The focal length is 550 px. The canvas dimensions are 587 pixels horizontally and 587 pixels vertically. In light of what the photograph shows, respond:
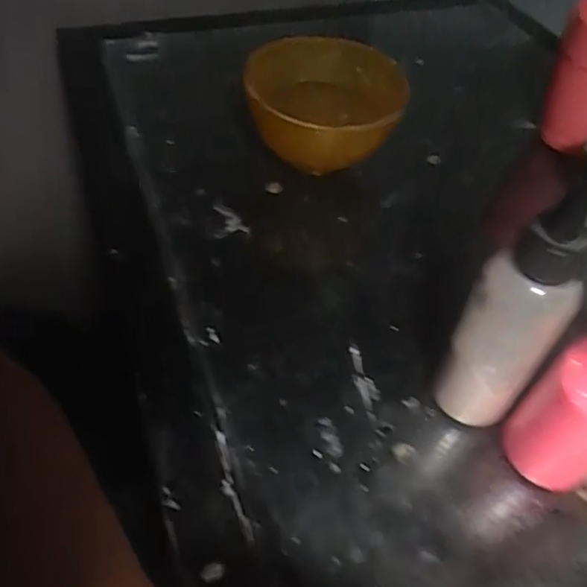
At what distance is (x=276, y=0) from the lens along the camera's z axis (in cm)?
54.4

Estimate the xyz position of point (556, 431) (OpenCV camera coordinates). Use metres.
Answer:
(0.116, 0.061, 0.242)

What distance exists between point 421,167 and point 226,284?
185 mm

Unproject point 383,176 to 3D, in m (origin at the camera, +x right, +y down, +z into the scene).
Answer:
(0.065, -0.085, 0.398)

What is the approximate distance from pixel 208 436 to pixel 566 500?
17.6 centimetres

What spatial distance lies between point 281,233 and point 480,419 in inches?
6.52

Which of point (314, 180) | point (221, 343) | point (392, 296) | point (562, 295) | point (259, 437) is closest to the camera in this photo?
point (562, 295)

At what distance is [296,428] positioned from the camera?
276 mm

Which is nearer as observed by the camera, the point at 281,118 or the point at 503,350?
the point at 503,350

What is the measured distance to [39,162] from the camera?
563mm

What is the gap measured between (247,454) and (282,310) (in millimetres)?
90

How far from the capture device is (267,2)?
536 millimetres

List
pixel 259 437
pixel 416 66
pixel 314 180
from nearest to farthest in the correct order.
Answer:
pixel 259 437
pixel 314 180
pixel 416 66

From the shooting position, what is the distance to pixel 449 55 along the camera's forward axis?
55.5cm

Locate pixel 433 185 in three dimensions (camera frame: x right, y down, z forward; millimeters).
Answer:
(101, -78, 395)

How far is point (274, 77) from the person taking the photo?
1.216 ft

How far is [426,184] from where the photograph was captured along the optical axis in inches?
15.63

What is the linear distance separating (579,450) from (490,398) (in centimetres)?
4.3

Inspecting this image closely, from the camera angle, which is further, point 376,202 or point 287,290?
point 376,202

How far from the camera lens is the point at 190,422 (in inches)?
10.83

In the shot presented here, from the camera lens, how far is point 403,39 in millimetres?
545

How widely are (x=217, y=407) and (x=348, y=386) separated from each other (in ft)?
0.230

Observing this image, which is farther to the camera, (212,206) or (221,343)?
(212,206)
